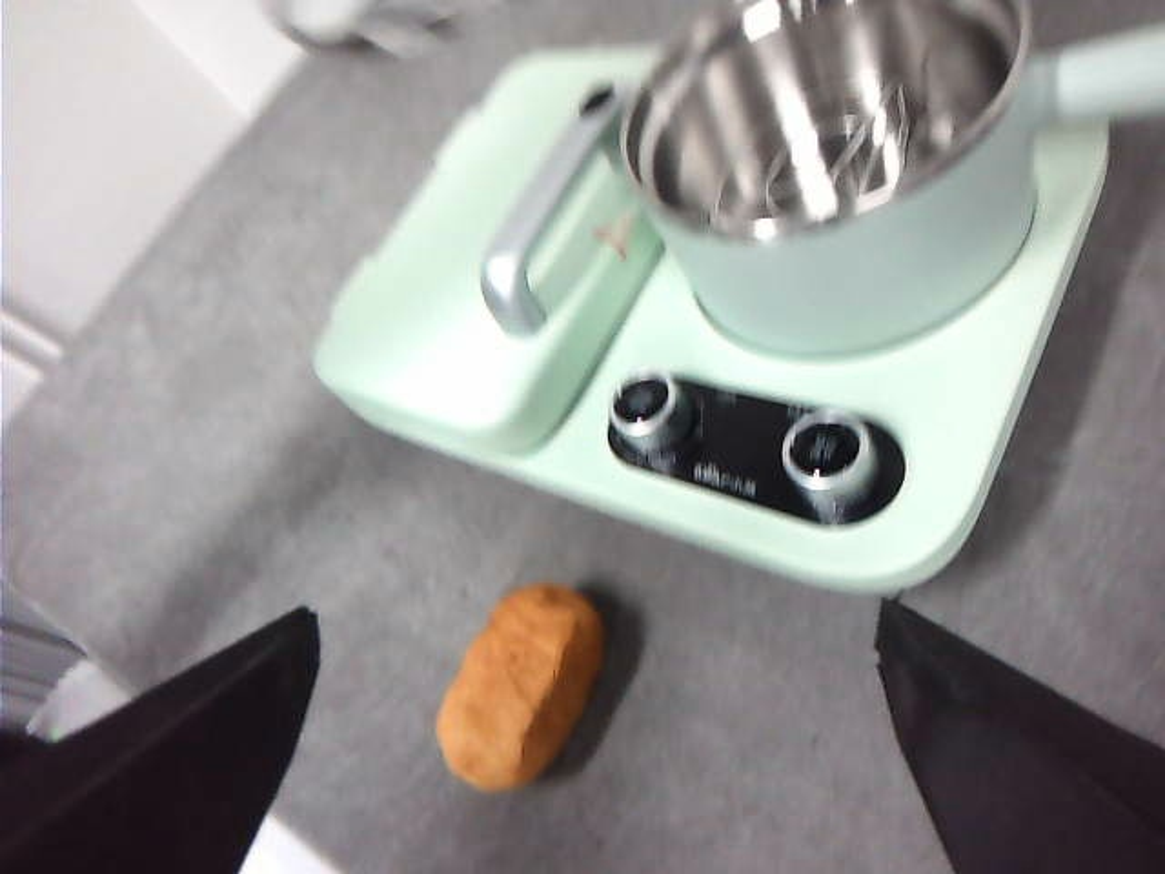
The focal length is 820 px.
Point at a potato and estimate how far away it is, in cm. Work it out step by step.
Position in the image: (519, 685)
Opposite edges: (471, 786), (573, 589)
Size in the image = sqrt((573 - 471)^2 + (786 - 589)^2) = 222 px
True size ≈ 9.3 cm
Distance = focal length * true size / size in the image = 820 * 9.3 / 222 = 34.4 cm
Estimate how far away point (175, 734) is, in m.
0.087
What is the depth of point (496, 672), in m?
0.354
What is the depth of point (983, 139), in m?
0.277
